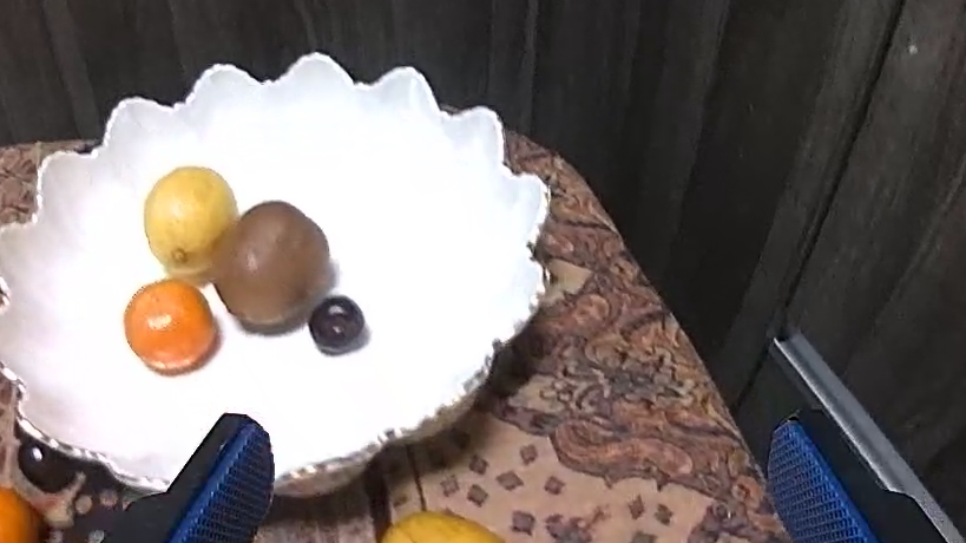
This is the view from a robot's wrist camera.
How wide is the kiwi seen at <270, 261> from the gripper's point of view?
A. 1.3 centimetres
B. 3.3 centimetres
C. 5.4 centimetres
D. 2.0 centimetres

C

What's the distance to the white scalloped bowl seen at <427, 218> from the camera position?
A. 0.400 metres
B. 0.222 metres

A

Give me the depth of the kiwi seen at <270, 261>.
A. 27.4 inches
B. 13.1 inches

B

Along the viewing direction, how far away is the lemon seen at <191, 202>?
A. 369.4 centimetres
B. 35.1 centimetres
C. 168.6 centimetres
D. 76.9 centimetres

B

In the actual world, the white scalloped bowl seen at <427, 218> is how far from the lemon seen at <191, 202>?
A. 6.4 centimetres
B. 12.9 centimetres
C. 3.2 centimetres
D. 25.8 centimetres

B

